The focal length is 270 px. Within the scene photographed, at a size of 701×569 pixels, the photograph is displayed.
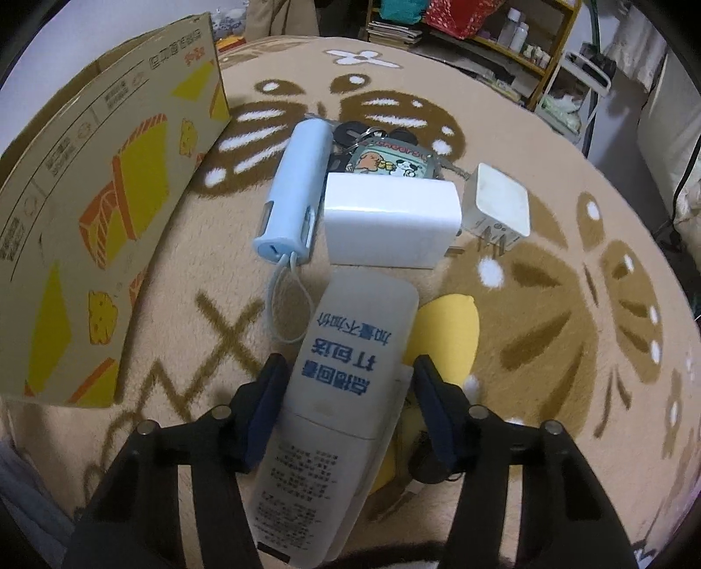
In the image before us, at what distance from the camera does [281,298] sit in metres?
0.137

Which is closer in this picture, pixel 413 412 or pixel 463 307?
pixel 413 412

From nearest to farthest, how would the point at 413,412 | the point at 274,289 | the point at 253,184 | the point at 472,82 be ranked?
1. the point at 413,412
2. the point at 274,289
3. the point at 253,184
4. the point at 472,82

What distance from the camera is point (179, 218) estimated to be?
152 mm

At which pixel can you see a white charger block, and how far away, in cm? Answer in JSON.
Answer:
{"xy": [390, 226], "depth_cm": 11.3}

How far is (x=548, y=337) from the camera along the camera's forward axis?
14.0 centimetres

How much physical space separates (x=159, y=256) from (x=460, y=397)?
179 mm

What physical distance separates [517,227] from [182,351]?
0.685 feet

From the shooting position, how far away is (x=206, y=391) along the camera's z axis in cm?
11.6

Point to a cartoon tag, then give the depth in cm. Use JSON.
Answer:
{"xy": [386, 160], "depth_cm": 14.9}

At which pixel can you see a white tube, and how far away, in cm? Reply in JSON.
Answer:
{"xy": [346, 394], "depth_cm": 8.8}

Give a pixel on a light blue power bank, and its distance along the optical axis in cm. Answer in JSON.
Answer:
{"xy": [296, 195], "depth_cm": 13.5}

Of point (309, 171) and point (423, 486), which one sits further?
point (309, 171)

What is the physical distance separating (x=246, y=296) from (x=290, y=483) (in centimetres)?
9.5

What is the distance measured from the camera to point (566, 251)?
6.54 inches

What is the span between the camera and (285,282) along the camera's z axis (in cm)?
14.1

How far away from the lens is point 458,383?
0.126 m

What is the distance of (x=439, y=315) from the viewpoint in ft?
0.453

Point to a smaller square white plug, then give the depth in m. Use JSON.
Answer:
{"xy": [497, 210], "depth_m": 0.145}

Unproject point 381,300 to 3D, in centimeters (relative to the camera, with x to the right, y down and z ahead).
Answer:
(1.3, 0.4, 10.3)

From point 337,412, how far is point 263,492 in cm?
4.6

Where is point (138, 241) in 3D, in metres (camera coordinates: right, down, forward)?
(-0.123, -0.029, 0.121)
